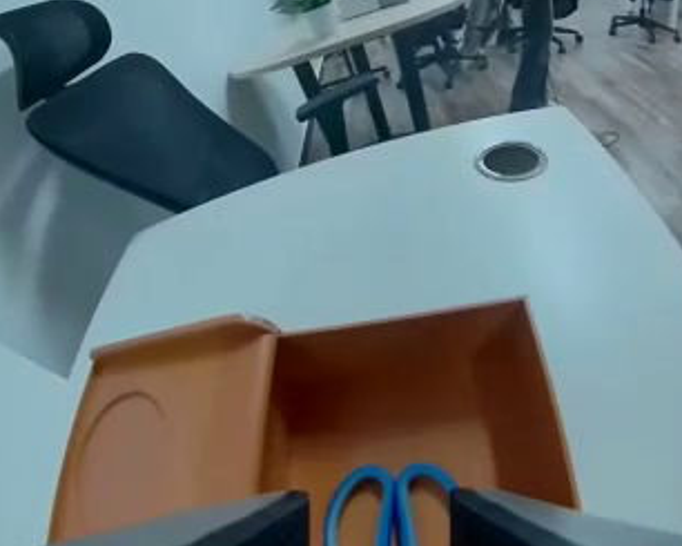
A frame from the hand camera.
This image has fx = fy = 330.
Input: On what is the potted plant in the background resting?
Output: The potted plant is resting on a white table with dark legs.
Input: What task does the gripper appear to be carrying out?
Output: The gripper appears to be picking up or putting down a blue looped object, resembling scissor handles, at the orange box.
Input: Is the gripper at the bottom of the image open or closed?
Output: It is open.
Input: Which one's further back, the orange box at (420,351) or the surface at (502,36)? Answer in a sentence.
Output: The more distant is the surface at (502,36).
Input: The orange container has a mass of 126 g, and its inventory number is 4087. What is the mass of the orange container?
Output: 126 g
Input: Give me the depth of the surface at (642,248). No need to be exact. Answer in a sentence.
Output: The depth is 183 millimeters.
